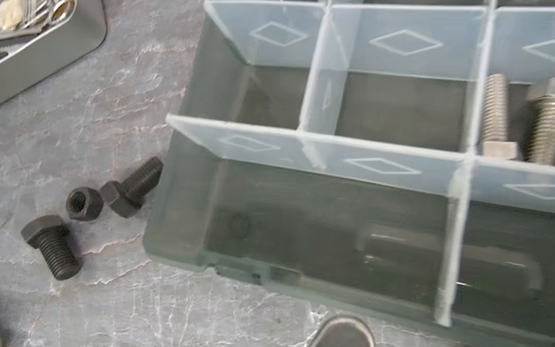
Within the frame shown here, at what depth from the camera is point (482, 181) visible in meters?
0.149

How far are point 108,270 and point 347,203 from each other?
17.0 cm

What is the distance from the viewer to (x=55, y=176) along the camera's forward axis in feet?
0.961

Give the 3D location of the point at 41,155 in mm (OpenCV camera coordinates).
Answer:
(-186, -11, 305)

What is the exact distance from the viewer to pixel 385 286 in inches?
7.19

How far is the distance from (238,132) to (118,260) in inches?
5.41

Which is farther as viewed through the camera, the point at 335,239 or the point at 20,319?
the point at 20,319

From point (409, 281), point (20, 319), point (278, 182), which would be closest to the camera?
point (409, 281)

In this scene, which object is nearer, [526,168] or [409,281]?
[526,168]

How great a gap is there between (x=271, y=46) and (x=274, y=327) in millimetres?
156

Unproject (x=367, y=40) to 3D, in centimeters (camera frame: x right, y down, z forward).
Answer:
(4.8, -6.4, 19.2)

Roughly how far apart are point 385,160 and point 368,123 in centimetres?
5.7

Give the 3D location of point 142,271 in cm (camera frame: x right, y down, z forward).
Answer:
(-8.9, 6.2, 24.1)

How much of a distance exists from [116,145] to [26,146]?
3.59 inches

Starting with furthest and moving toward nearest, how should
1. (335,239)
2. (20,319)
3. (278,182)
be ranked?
(20,319)
(278,182)
(335,239)

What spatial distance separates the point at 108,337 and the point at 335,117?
0.198 m

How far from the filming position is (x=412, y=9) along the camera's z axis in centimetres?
16.2

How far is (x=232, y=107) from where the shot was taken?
0.800ft

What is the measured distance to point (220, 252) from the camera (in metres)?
0.222

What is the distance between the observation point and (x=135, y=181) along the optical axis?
0.243m

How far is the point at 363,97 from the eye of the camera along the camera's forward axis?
218 mm

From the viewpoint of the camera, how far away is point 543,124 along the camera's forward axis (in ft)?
0.543

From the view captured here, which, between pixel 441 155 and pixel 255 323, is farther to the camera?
pixel 255 323
